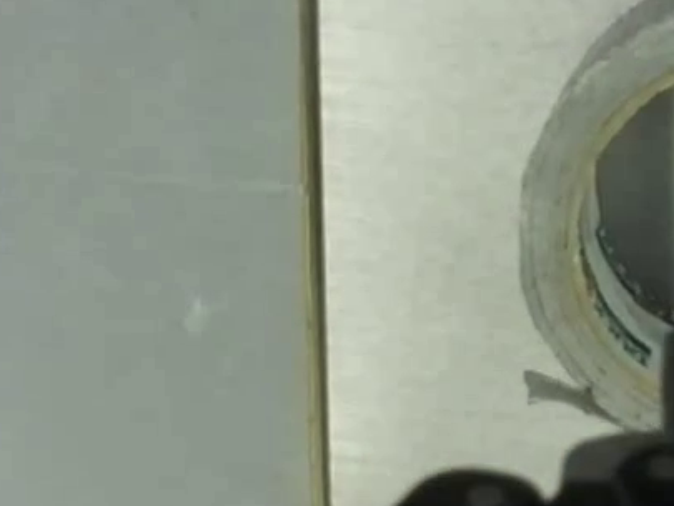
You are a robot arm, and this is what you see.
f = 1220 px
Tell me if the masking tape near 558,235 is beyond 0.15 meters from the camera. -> Yep.
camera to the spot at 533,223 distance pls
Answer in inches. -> Approximately 9.7 inches.
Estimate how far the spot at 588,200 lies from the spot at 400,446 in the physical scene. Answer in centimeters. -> About 10.1 centimeters.
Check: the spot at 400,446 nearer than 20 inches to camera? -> Yep.
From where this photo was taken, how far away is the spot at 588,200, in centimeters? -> Around 25.7 centimeters.
